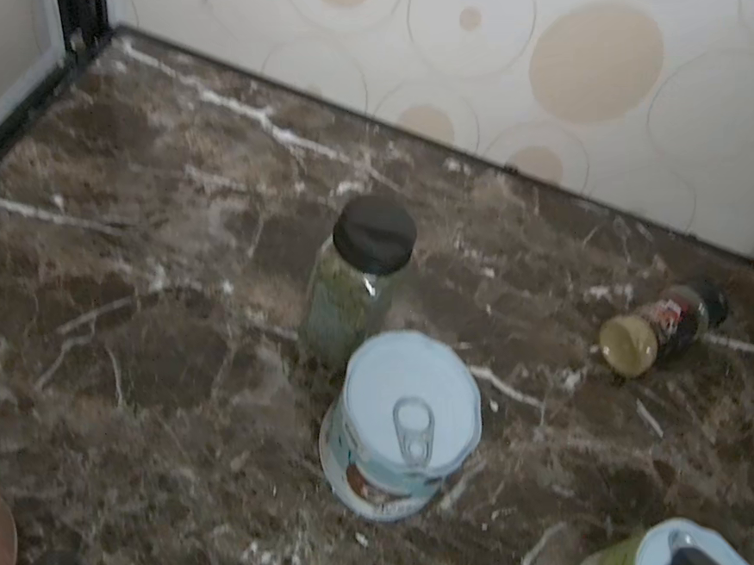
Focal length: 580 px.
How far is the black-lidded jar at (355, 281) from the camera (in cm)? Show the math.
True size ~ 4.5 cm
Edges: (314, 263), (391, 297)
Size in pixels = sqrt((391 - 314)**2 + (297 - 263)**2) = 84 px
Depth = focal length * true size / size in pixels = 580 * 4.5 / 84 = 31.1 cm
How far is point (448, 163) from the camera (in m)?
0.51
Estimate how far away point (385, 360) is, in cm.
30.5
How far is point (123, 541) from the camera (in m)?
0.28
